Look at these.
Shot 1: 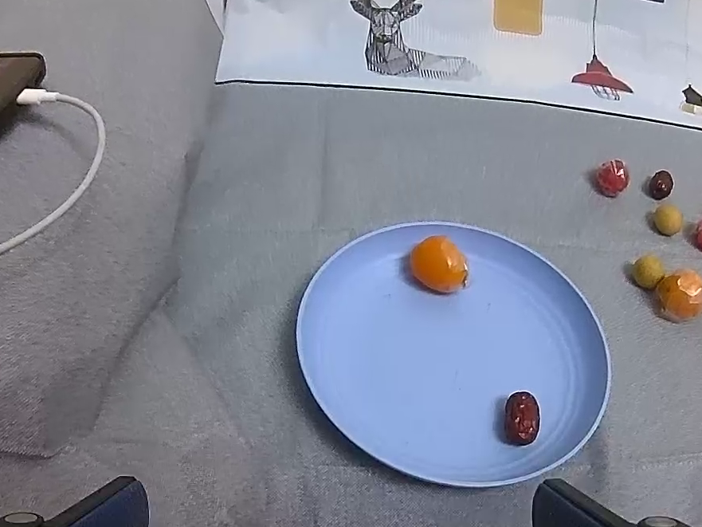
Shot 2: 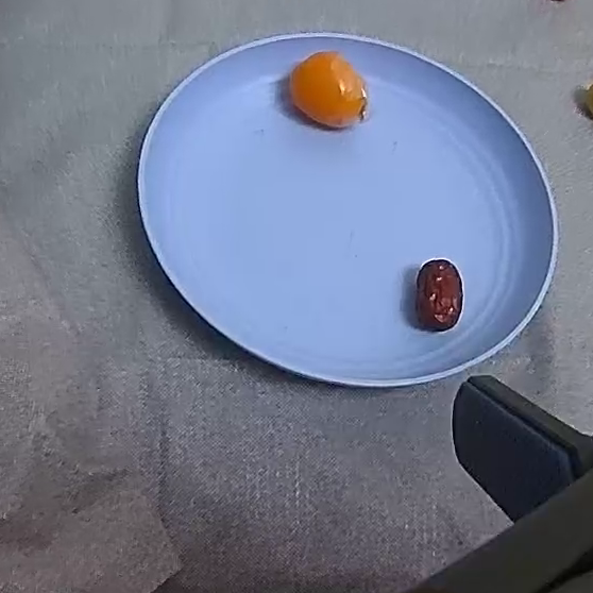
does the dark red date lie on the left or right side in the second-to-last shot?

right

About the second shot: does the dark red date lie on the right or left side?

right

